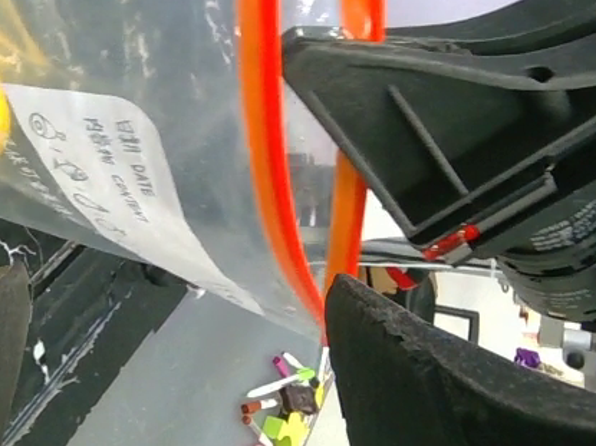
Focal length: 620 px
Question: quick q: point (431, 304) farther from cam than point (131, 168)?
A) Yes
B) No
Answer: A

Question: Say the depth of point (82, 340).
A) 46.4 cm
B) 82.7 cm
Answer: A

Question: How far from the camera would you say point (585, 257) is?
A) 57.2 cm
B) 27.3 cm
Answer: B

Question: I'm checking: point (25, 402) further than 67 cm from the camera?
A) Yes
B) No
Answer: B

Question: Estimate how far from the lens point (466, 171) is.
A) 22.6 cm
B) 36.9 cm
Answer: A

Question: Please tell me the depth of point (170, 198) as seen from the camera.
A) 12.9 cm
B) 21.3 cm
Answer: B

